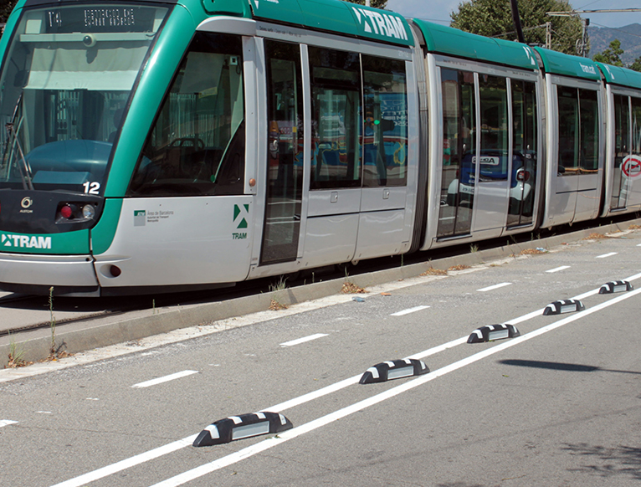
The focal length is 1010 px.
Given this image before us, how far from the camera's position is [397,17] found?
14254 millimetres

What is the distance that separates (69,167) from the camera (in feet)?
32.3

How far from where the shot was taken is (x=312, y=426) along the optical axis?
6.38 metres

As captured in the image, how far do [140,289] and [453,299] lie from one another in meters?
4.06

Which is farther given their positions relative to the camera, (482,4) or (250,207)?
(482,4)

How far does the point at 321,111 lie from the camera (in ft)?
39.4

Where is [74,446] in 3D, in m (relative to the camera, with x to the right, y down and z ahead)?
(-1.44, 1.19, 5.88)

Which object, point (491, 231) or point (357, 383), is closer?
point (357, 383)

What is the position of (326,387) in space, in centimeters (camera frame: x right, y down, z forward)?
(5, 108, 753)

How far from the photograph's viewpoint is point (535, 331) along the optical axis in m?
10.00

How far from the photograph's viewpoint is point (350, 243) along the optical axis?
13.0m

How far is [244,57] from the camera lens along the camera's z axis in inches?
422

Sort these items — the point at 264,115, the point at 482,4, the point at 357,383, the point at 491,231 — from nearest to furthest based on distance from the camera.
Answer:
the point at 357,383 < the point at 264,115 < the point at 491,231 < the point at 482,4

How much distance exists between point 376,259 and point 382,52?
12.5 feet

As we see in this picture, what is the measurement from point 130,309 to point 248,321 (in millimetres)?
1251

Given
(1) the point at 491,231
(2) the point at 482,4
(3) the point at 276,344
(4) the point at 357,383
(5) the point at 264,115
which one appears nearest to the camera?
(4) the point at 357,383

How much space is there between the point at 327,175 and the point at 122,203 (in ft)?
10.5

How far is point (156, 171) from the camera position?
32.6 ft

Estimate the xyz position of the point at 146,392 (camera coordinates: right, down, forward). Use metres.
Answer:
(-1.27, 1.09, 7.31)

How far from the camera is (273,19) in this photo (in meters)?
11.2

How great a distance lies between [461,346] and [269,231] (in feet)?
9.75

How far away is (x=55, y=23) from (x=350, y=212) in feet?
14.2

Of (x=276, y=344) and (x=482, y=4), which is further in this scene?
(x=482, y=4)
